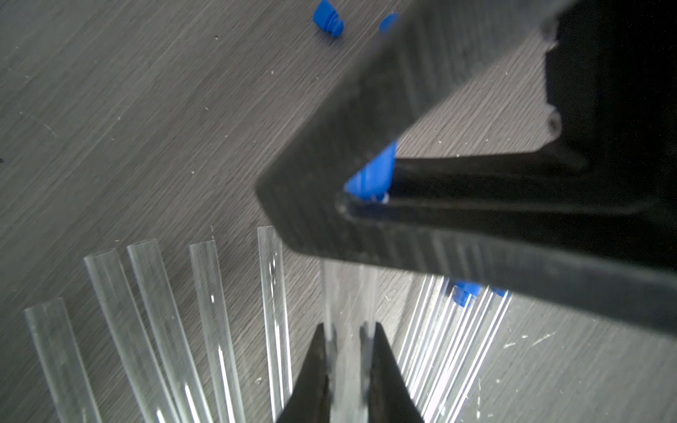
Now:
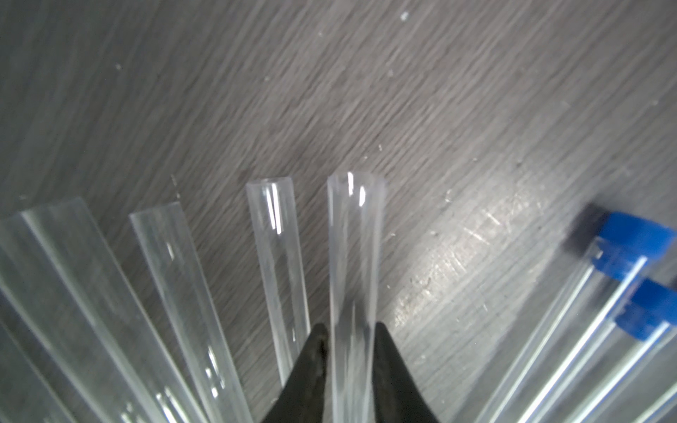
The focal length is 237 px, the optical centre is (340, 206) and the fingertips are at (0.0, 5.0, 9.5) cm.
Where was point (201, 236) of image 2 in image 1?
[223, 261]
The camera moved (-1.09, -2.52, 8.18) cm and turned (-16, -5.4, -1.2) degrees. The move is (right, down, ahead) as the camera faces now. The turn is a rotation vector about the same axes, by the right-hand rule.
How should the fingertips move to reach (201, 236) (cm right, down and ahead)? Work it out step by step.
Match in image 1: (223, 261)
Lens distortion: small
Corrected for the turn = (223, 261) rotated by (16, 5.4, 1.2) degrees = (252, 191)
Disparity in x = 252 − 201 = 51 px
Pixels from centre = 252 − 340 = -88 px
Depth = (focal length × move right − pixels from centre × move ahead) ÷ disparity = (237 × (-1.09) − (-88) × 8.18) ÷ 51 = (-258.33 − (-719.84)) ÷ 51 = 461.51 ÷ 51 = 9.0 cm
Right of the camera = (x − centre x) × depth ÷ focal length = (201 − 340) × 9.0 ÷ 237 = -5.3 cm
Down from the camera = (y − centre y) × depth ÷ focal length = (236 − 206) × 9.0 ÷ 237 = 1.1 cm
From the fingertips = (right, down, depth) − fingertips = (-5.3, 1.1, 9.0) − (0.0, 5.0, 9.5) = (-5.3, -3.9, -0.5) cm
Would the fingertips close on that exact spot? no
